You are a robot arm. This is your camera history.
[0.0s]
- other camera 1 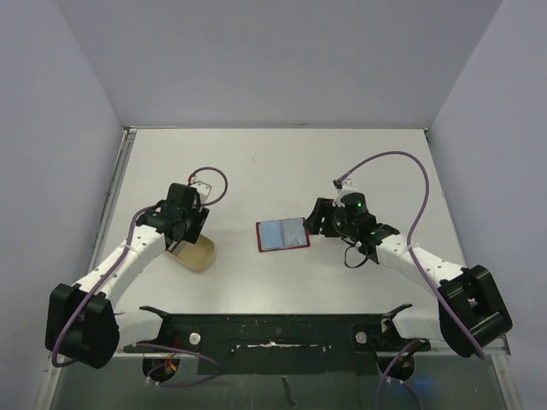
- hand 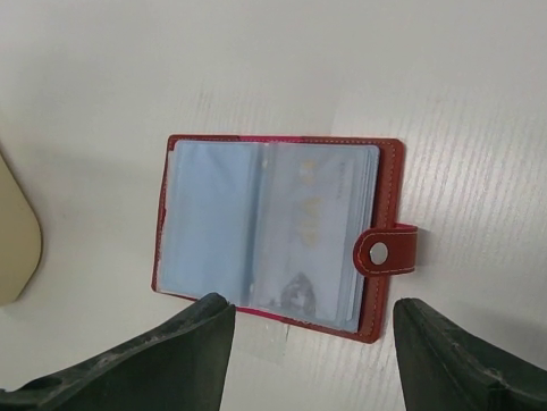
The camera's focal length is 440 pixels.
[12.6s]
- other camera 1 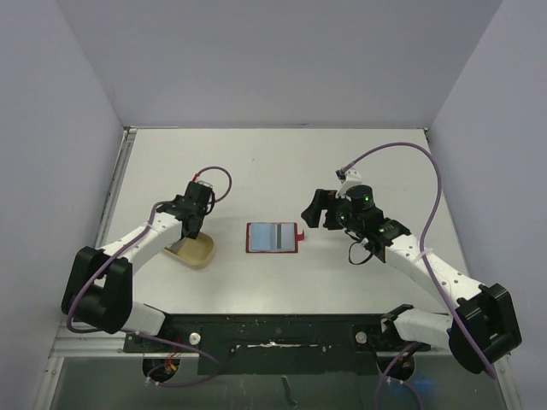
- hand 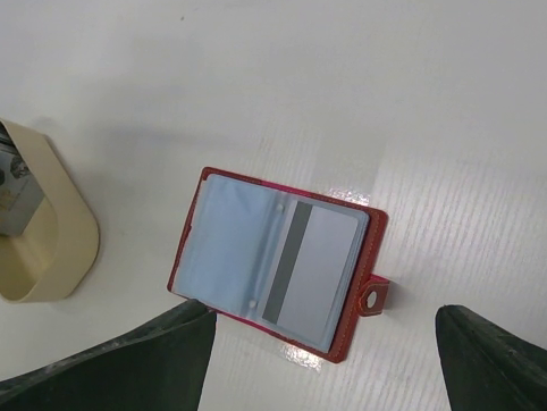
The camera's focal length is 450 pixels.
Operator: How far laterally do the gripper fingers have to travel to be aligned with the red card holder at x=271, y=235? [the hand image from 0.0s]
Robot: Something like 0.030 m to the left.
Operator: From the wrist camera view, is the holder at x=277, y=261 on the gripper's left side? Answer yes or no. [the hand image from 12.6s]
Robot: Yes
